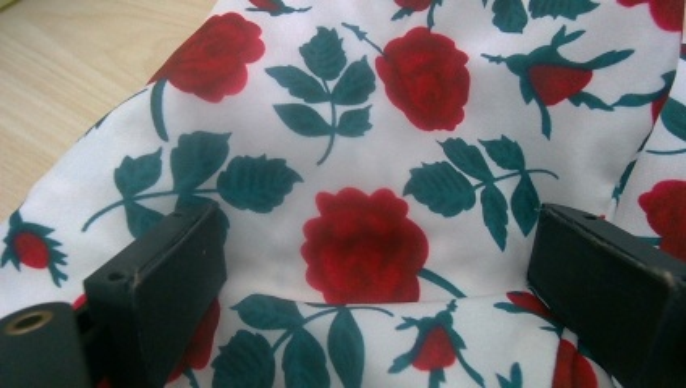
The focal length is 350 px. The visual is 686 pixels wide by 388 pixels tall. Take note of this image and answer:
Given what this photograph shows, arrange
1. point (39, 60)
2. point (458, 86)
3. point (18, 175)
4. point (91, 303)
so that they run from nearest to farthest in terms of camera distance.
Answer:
point (91, 303)
point (458, 86)
point (18, 175)
point (39, 60)

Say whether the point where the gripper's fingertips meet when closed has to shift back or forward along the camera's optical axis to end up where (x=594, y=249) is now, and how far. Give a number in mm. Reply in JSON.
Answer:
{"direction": "back", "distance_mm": 41}

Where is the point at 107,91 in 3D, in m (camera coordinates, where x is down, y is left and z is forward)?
(-0.044, 0.100, 0.148)

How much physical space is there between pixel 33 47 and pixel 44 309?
169 millimetres

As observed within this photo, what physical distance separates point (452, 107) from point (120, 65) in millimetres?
148

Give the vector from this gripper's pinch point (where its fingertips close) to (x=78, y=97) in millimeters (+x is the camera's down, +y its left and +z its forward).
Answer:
(-47, 120, 34)

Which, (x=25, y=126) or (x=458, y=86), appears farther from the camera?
(x=25, y=126)

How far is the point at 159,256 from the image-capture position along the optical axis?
0.213ft

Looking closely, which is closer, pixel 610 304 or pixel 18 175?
pixel 610 304

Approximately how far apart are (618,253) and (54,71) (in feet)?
0.70

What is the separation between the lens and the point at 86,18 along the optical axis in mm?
175

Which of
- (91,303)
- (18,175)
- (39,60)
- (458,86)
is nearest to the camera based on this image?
(91,303)

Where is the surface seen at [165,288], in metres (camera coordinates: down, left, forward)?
(0.018, 0.033, 0.065)

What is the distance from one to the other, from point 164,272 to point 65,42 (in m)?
0.17

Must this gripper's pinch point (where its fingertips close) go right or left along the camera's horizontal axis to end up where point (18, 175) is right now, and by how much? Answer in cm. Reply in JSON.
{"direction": "left", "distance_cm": 12.7}

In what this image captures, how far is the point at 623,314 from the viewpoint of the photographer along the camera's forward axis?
0.07 metres

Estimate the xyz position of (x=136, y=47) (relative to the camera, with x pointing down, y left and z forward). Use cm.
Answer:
(-6.8, 9.6, 16.3)

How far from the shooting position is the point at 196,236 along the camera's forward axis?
0.08m

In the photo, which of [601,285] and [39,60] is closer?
[601,285]

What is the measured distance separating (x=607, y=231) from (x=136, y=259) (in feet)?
0.31

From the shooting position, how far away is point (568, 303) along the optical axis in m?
0.08

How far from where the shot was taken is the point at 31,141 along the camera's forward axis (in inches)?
5.32

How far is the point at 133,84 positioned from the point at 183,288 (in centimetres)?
11.8

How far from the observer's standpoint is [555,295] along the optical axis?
0.08 m

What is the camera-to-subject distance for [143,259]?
63 millimetres

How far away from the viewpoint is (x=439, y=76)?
9.8 centimetres

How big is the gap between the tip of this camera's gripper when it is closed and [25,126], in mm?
141
